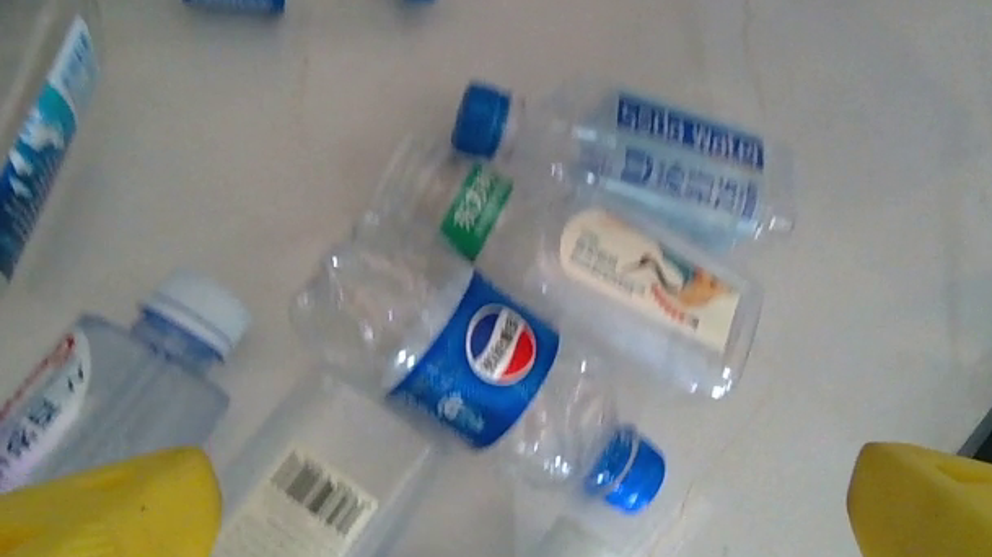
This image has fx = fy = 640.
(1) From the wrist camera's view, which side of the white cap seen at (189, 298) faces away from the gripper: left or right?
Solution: left
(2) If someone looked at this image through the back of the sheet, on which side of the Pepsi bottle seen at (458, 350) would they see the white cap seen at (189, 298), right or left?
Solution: right
